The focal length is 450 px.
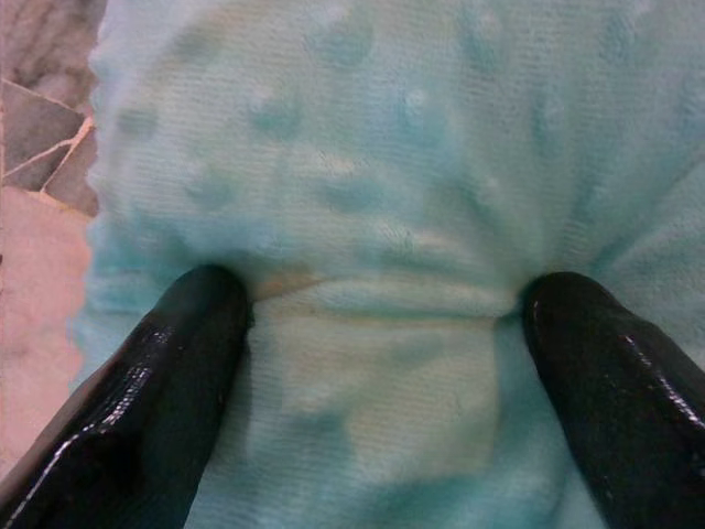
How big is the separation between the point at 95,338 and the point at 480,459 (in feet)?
0.312

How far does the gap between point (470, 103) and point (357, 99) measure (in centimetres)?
2.0

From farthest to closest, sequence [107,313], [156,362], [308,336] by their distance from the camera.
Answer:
[107,313], [308,336], [156,362]

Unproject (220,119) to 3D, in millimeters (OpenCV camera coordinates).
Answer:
(-25, -27, 80)

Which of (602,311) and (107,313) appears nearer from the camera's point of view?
(602,311)

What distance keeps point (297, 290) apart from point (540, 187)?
0.053 m

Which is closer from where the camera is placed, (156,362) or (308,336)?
(156,362)

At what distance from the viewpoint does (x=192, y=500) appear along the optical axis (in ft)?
0.249

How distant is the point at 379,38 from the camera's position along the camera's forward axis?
0.074 metres

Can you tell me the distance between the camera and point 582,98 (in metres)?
0.083

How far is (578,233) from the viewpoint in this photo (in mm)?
97

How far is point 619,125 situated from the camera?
84mm

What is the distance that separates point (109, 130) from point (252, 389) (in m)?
0.061

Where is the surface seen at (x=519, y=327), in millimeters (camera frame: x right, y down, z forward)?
(34, 13, 94)

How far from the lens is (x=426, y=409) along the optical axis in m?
0.084

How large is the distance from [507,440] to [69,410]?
76 mm

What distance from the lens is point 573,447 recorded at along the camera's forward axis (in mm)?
78

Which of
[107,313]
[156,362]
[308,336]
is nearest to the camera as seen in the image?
[156,362]

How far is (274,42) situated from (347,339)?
54 mm

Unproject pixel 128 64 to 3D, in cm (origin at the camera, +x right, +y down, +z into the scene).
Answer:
(-4.5, -4.0, 8.6)

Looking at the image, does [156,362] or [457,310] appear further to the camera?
[457,310]

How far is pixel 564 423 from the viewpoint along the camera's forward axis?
0.262 ft

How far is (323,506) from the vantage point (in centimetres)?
7.7
